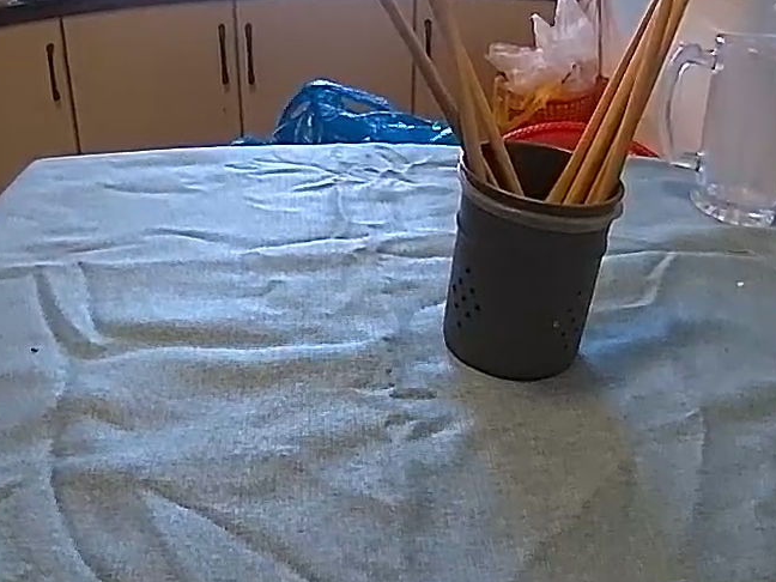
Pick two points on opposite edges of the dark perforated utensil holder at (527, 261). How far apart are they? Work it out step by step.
True size ≈ 7.1 cm
Edges: (452, 255), (598, 270)
Apparent size = sqrt((598 - 452)^2 + (270 - 255)^2) = 147 px
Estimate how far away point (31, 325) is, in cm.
40.4
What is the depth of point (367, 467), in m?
0.31
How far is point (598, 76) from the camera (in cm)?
121.4
